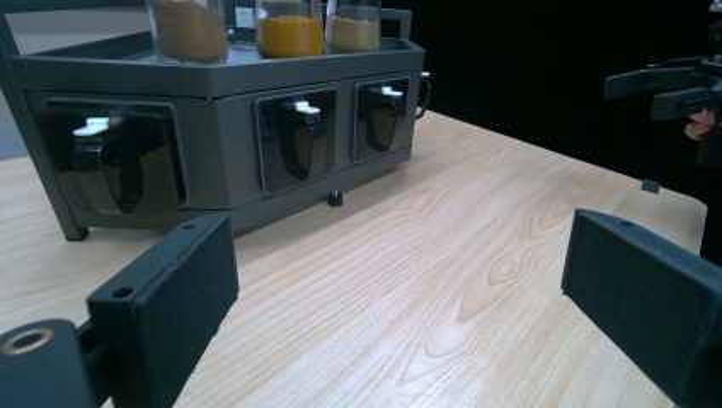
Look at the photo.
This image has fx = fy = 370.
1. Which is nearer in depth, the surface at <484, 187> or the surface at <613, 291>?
the surface at <613, 291>
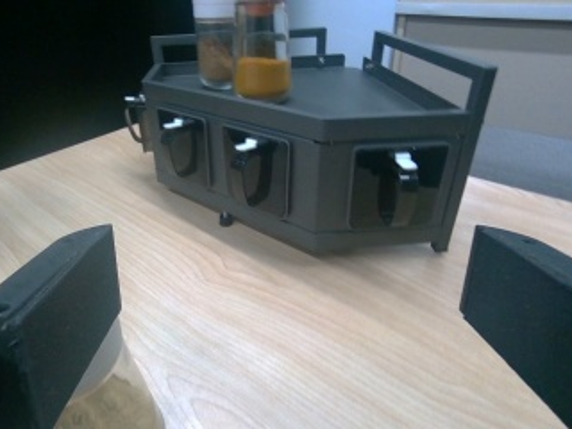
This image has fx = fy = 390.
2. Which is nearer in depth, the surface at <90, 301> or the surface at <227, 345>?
the surface at <90, 301>
